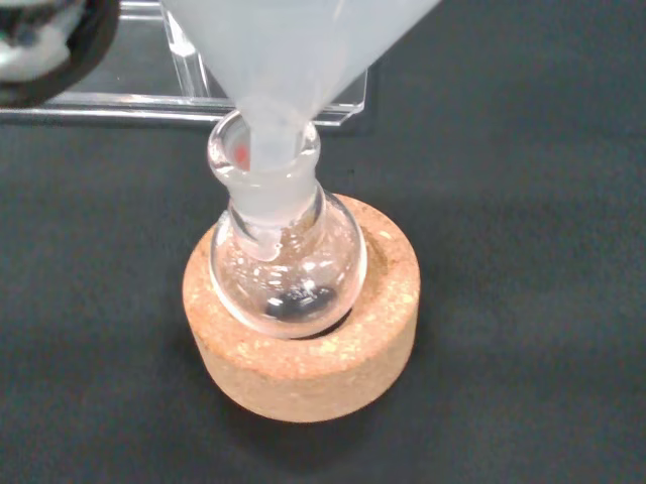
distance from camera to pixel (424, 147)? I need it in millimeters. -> 329 mm
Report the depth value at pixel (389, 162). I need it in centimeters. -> 32.3 cm
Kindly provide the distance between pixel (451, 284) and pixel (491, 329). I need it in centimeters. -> 2.7 cm
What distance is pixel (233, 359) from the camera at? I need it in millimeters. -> 226 mm
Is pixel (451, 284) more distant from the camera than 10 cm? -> Yes
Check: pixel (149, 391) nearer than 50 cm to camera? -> Yes
